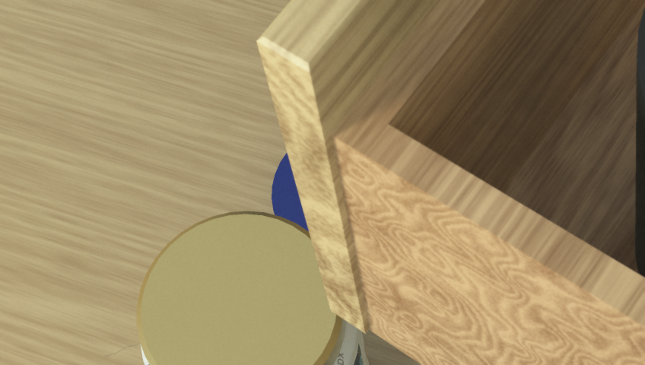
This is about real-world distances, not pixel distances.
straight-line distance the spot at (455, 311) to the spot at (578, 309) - 2.1 in
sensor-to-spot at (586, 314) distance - 9.3 in
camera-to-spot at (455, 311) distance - 11.3 in
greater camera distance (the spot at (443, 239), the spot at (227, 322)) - the spot at (227, 322)
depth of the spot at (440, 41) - 10.0 in
